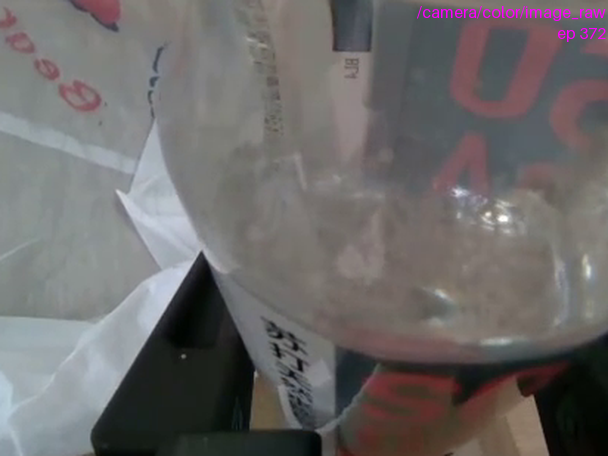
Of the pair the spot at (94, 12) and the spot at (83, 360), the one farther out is the spot at (94, 12).
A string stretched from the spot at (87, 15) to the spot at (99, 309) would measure 15.9cm.
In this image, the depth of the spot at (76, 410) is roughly 12.5cm.
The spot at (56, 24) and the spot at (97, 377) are 18.4cm apart.
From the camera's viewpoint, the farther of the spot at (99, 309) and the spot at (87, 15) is the spot at (87, 15).
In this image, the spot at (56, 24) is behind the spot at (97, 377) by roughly 10.6cm.
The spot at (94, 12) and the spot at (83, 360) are 19.8cm apart.
